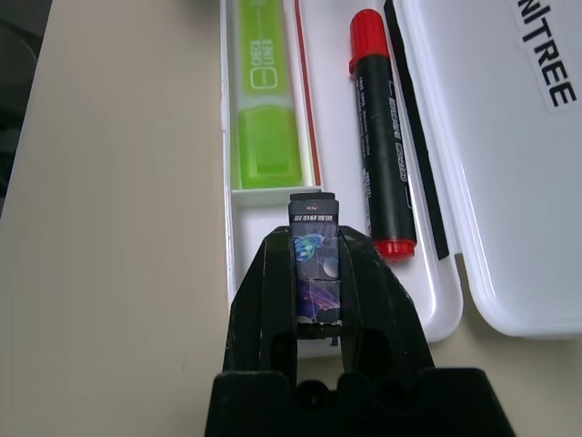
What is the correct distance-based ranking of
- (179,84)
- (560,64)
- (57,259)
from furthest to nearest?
(179,84) → (57,259) → (560,64)

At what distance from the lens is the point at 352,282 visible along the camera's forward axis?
8.7cm

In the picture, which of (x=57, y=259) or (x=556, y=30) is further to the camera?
(x=57, y=259)

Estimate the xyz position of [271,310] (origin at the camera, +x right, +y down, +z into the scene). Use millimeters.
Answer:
(-3, 21, 79)

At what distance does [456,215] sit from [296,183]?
6.3 cm

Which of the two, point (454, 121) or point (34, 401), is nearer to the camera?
point (34, 401)

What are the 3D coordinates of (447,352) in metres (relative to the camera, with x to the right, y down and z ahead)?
(0.062, 0.052, 0.135)

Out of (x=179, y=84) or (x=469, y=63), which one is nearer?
(x=469, y=63)

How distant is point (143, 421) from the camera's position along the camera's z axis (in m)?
0.121

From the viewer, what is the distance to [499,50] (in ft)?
0.428

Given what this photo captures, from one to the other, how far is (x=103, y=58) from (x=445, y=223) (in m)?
0.170

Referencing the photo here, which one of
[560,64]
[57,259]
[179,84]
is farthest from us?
[179,84]

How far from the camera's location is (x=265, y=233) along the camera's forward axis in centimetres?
14.1

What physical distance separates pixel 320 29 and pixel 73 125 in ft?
0.411

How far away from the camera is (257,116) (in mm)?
146

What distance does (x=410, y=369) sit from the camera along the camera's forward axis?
68 millimetres

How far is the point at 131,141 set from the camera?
0.154m

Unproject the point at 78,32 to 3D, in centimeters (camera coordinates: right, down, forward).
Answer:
(-10.0, -9.0, 17.0)

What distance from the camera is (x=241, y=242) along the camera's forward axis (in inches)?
5.53

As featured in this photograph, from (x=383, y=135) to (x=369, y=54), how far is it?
0.138ft

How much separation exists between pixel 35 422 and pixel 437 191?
16.8 centimetres

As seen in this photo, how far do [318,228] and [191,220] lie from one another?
62 mm

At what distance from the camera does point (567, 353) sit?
5.46 inches
